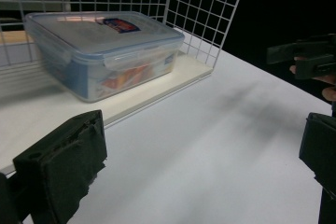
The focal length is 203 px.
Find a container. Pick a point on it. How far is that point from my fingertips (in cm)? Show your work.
Where the fingertips would meet: pixel (201, 125), depth ≈ 11.4 cm
Container: pixel (103, 51), depth ≈ 22.1 cm
Forward = object depth - fingertip depth = 22.1 - 11.4 = 10.7 cm
Right of the fingertips ≈ -9.8 cm
Down from the fingertips ≈ -7.3 cm
Straight-line distance = √(forward² + right² + down²) = √(10.7² + (-9.8)² + (-7.3)²) = 16.2 cm
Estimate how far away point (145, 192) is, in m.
0.194
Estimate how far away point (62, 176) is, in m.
0.061
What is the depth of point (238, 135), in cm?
30.1
